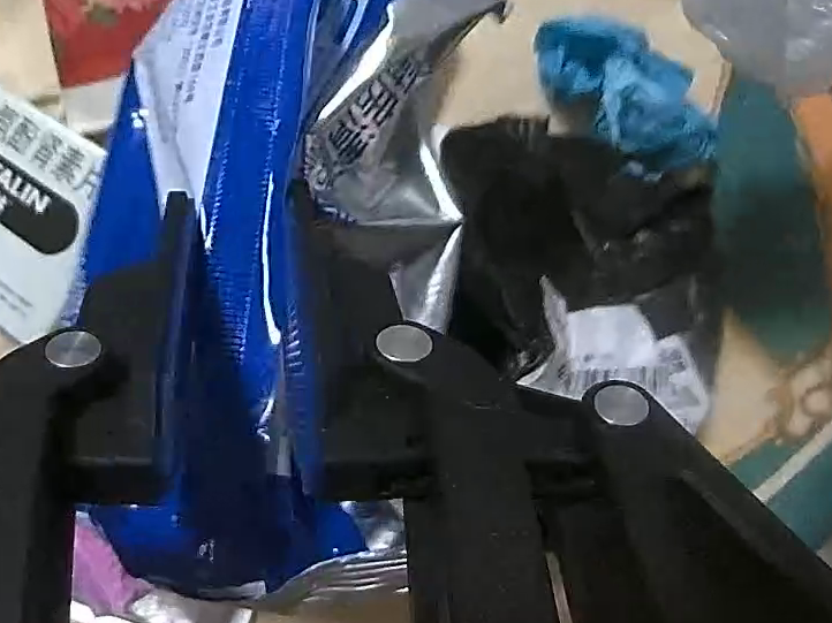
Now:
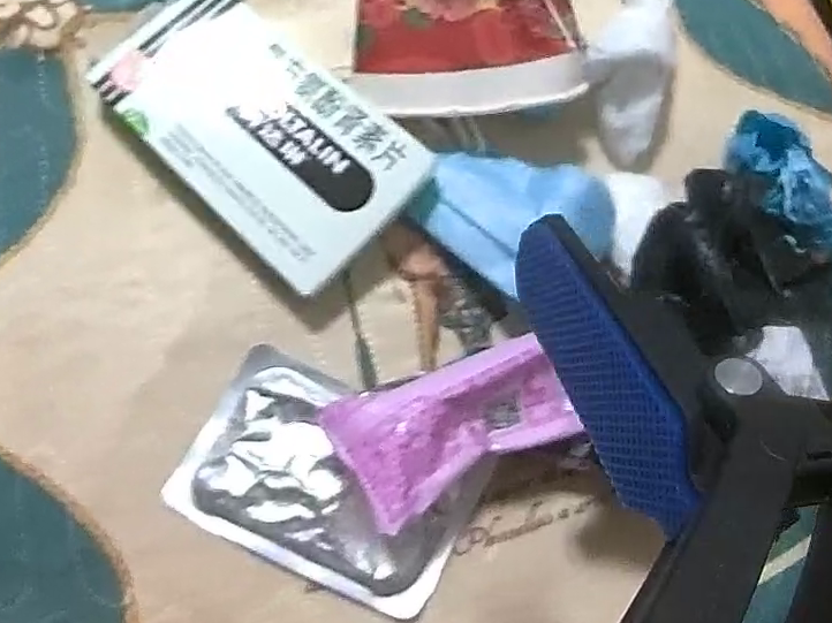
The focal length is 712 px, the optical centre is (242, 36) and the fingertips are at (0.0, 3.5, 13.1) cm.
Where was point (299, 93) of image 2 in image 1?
out of view
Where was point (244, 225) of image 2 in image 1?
out of view
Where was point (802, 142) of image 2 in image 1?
[627, 46]
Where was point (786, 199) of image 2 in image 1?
[613, 125]
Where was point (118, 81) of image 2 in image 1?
out of view
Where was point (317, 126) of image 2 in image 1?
[14, 164]
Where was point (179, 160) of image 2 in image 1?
out of view
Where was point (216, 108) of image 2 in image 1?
out of view
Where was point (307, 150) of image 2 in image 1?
[8, 193]
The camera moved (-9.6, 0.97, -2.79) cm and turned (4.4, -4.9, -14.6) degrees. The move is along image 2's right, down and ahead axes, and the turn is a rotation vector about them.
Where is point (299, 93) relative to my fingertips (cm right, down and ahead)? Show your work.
Same point in image 1: out of view, so can't triangulate
Estimated depth ~ 27.0 cm
Right of the camera = (x - centre x) * depth / focal length = (299 - 242) * 27.0 / 712 = 2.2 cm
Down from the camera = (y - centre y) * depth / focal length = (93 - 36) * 27.0 / 712 = 2.2 cm
Offset = (right, down, depth) - fingertips = (2.2, 2.2, 27.0) - (0.0, 3.5, 13.1) = (2.2, -1.3, 13.9) cm
Would closing now pinch that exact spot? no
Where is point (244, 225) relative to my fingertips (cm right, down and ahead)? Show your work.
Same point in image 1: out of view, so can't triangulate
Estimated depth ~ 24.5 cm
Right of the camera = (x - centre x) * depth / focal length = (244 - 242) * 24.5 / 712 = 0.1 cm
Down from the camera = (y - centre y) * depth / focal length = (225 - 36) * 24.5 / 712 = 6.5 cm
Offset = (right, down, depth) - fingertips = (0.1, 6.5, 24.5) - (0.0, 3.5, 13.1) = (0.1, 3.0, 11.4) cm
Would closing now pinch that exact spot? no
